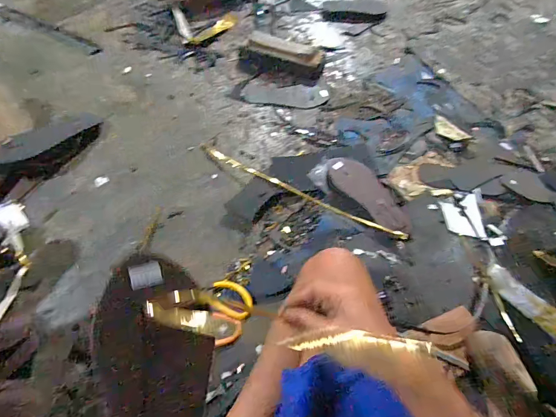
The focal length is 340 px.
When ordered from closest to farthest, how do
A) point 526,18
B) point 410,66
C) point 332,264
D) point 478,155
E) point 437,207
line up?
1. point 332,264
2. point 437,207
3. point 478,155
4. point 410,66
5. point 526,18

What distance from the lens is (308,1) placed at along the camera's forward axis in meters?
1.16

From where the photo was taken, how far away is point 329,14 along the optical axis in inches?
43.83

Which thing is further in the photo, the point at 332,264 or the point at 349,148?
the point at 349,148

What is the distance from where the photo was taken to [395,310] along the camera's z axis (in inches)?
24.86

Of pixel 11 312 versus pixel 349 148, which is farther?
pixel 349 148

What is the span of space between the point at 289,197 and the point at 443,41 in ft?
2.65

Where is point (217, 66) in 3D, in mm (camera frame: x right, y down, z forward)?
(-177, -421, 1007)

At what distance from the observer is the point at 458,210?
0.78 meters

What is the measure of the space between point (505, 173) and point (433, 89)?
1.003 feet

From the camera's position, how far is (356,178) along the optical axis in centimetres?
78.2

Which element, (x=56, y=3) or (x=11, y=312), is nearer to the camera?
(x=11, y=312)

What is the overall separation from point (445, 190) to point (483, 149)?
0.21m

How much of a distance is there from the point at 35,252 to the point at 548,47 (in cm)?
159.7

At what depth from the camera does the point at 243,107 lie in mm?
921

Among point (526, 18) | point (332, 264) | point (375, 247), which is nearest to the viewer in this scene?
point (332, 264)

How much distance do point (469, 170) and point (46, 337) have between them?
100.3cm

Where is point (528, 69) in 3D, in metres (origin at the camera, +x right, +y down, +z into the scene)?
(0.840, -0.466, 1.120)

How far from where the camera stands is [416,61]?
1.04 metres

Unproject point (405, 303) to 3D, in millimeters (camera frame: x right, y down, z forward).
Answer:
(238, 176, 634)

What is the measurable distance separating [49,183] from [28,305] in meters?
0.25

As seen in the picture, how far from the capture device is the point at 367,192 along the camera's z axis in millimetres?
774

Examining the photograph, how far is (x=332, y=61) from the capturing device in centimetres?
97.9
